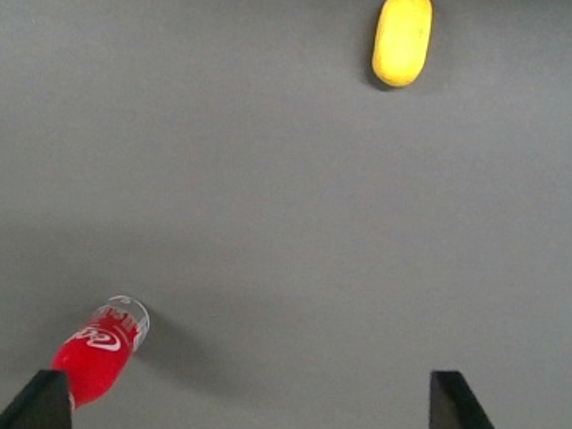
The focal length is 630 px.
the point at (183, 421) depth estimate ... 0.630 metres
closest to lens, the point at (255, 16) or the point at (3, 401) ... the point at (255, 16)
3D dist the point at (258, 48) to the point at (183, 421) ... 0.365 metres
